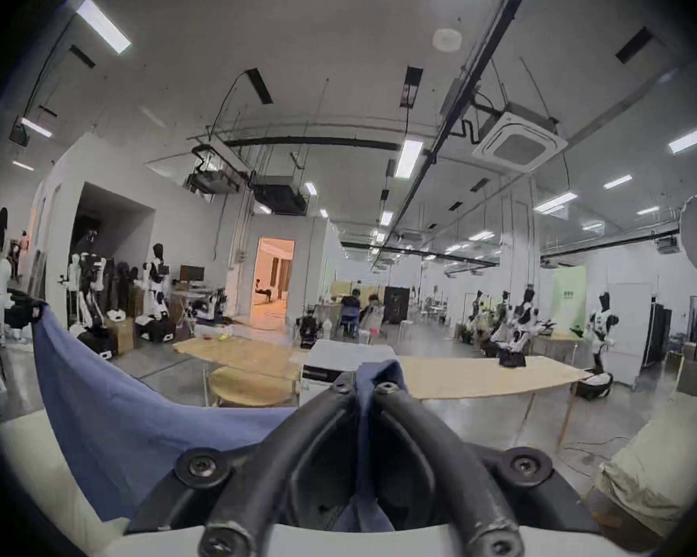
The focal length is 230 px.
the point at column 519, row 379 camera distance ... 4 ft
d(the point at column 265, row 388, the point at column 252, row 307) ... 17 ft
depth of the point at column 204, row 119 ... 14 ft
